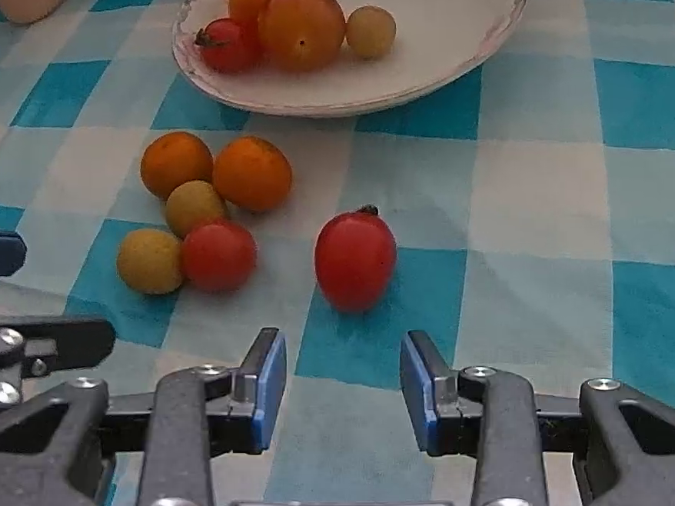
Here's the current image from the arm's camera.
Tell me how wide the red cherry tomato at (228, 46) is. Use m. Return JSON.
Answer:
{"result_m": 0.028}
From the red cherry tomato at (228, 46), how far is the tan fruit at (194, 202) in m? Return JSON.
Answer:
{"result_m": 0.084}
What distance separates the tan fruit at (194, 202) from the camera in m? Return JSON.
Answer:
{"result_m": 0.230}
